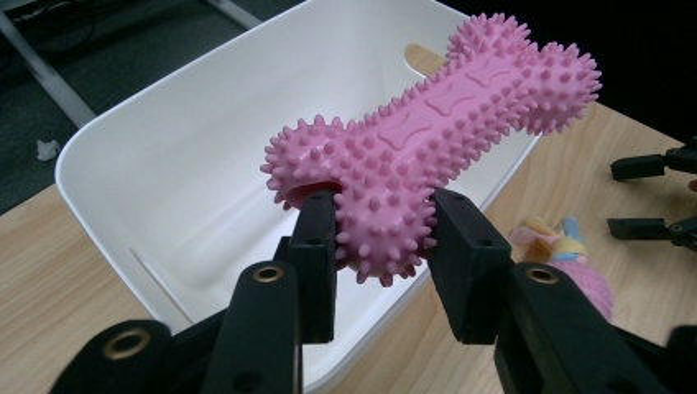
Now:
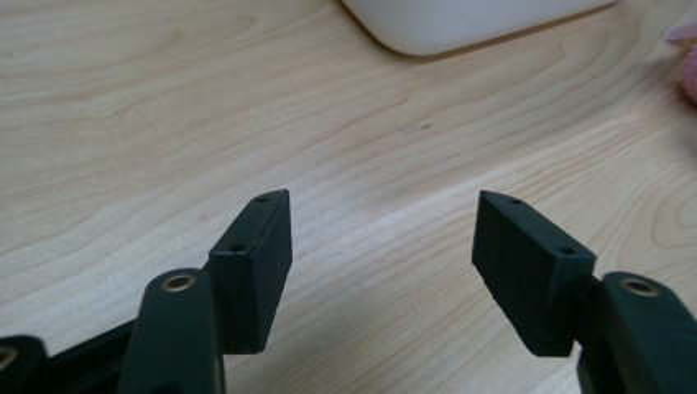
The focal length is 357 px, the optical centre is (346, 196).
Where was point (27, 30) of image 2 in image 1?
out of view
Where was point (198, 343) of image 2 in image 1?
on the gripper
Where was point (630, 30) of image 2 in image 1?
hidden
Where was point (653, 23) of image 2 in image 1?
[502, 221]
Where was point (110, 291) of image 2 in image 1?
out of view
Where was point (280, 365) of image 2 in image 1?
out of view
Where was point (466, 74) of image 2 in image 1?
[363, 377]
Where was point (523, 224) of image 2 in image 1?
on the gripper
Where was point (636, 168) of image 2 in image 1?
out of view
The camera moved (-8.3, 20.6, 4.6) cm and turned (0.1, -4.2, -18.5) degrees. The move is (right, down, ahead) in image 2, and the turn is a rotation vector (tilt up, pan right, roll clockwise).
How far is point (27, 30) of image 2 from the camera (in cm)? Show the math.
Match in image 1: out of view, so can't triangulate
Estimated depth: about 18.1 cm
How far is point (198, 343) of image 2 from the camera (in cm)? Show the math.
Match in image 1: it moves with the camera, so can't triangulate
Estimated depth: about 5.3 cm
